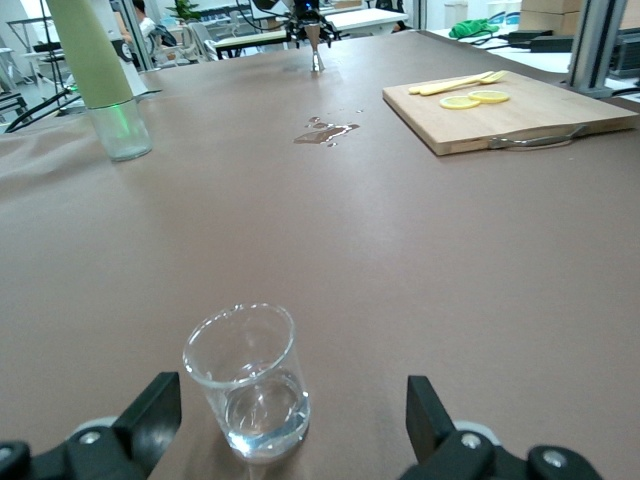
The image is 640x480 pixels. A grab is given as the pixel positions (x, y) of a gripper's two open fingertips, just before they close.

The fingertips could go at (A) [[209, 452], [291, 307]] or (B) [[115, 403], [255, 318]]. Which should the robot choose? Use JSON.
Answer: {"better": "A", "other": "slips"}

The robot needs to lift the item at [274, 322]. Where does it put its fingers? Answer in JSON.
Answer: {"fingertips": [[173, 388], [322, 350]]}

